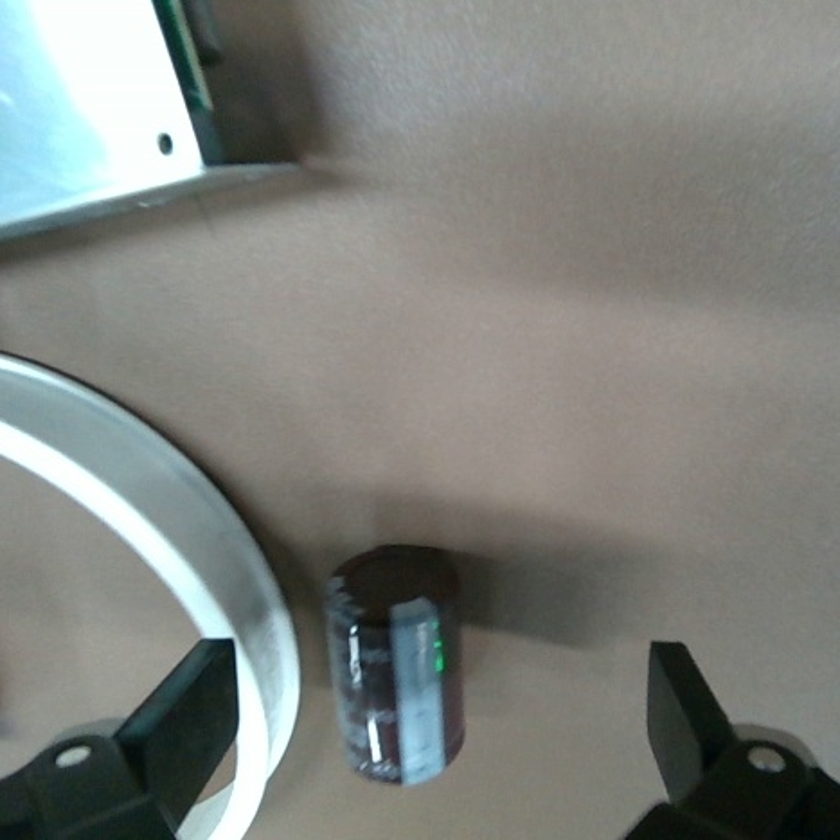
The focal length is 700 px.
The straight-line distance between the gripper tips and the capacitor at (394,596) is 3.0 cm.
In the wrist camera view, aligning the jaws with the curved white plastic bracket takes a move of 9.1 cm to the left and 6.5 cm up.
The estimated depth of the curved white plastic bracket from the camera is 14.7 cm.
